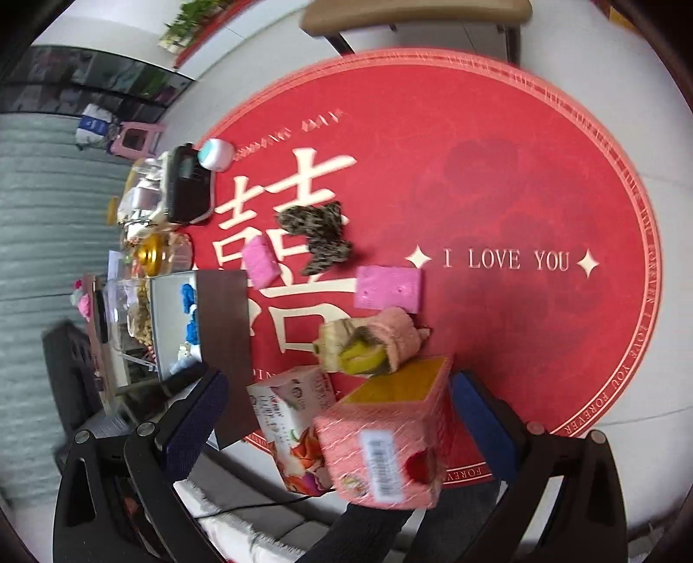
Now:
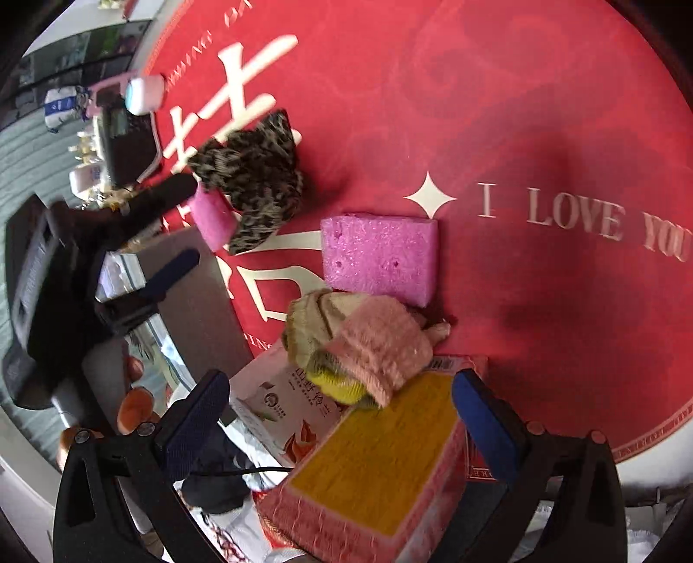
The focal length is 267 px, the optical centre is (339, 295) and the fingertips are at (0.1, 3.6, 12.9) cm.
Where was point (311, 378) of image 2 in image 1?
[343, 359]
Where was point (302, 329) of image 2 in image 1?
[332, 337]
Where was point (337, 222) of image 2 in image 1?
[367, 269]
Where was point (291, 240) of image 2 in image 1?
[325, 285]
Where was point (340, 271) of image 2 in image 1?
[366, 296]
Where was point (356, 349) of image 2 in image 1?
[380, 326]
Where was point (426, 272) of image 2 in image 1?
[416, 294]
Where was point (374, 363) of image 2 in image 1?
[391, 333]
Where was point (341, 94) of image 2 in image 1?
[375, 201]
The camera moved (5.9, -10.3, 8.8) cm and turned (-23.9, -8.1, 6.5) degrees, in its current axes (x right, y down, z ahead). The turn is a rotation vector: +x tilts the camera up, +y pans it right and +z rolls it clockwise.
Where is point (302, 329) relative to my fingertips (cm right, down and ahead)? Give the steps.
In image 1: (332, 337)
Lens distortion: small
Corrected for the turn = (332, 337) rotated by (23.9, 8.1, -6.5) degrees = (369, 222)
Parallax in y = 222 - 329 = -107 px
Pixels from centre = 222 - 295 = -73 px
Depth = (focal length · move down - pixels from centre · move ahead) / parallax = (267 · (-10.3) - (-73) · 8.8) / (-107) = (-2750.1 - (-642.4)) / (-107) = -2107.7 / (-107) = 19.7 cm
Right of the camera = (x - centre x) · depth / focal length = (302 - 339) · 19.7 / 267 = -2.7 cm
Down from the camera = (y - centre y) · depth / focal length = (329 - 295) · 19.7 / 267 = 2.5 cm
Offset = (right, down, depth) - fingertips = (-2.7, 2.5, 19.7) - (0.1, 3.6, 12.9) = (-2.8, -1.1, 6.8) cm
Is that point where the fingertips would close? no
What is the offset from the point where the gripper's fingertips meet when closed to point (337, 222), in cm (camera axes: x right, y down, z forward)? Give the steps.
In image 1: (367, 269)
Lens distortion: small
Corrected for the turn = (367, 269) rotated by (23.9, 8.1, -6.5) degrees = (403, 135)
Parallax in y = 135 - 222 = -87 px
Pixels from centre = 135 - 295 = -160 px
Depth = (focal length · move down - pixels from centre · move ahead) / parallax = (267 · (-10.3) - (-160) · 8.8) / (-87) = (-2750.1 - (-1408)) / (-87) = -1342.1 / (-87) = 15.4 cm
Right of the camera = (x - centre x) · depth / focal length = (337 - 339) · 15.4 / 267 = -0.1 cm
Down from the camera = (y - centre y) · depth / focal length = (222 - 295) · 15.4 / 267 = -4.2 cm
Offset = (right, down, depth) - fingertips = (-0.1, -4.2, 15.4) - (0.1, 3.6, 12.9) = (-0.2, -7.8, 2.5) cm
Is that point where the fingertips would close? no
